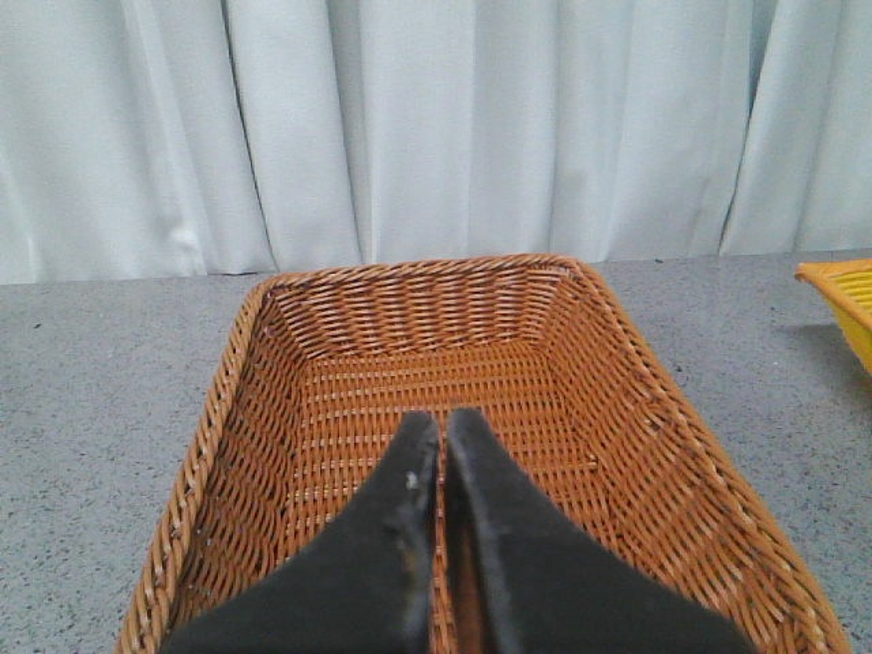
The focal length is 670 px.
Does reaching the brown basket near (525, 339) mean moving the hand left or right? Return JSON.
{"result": "right"}
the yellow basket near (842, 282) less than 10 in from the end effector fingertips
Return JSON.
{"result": false}
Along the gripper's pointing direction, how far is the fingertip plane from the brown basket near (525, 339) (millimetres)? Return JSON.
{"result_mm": 351}
